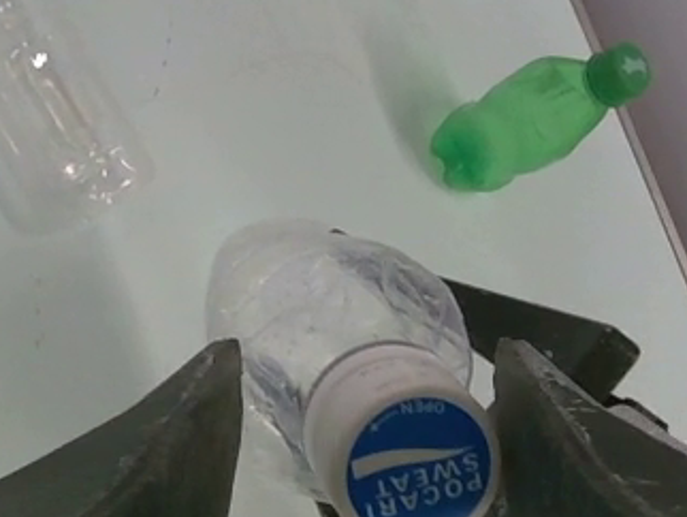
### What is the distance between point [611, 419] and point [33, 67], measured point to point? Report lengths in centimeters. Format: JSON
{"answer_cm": 42.0}

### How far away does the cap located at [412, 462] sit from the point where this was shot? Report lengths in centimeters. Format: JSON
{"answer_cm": 13.9}

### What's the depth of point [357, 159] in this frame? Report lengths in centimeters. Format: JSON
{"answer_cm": 54.1}

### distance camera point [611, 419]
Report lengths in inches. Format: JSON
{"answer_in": 4.2}

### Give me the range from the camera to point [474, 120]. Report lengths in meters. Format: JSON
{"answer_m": 0.527}

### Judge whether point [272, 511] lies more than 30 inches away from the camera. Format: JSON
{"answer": false}

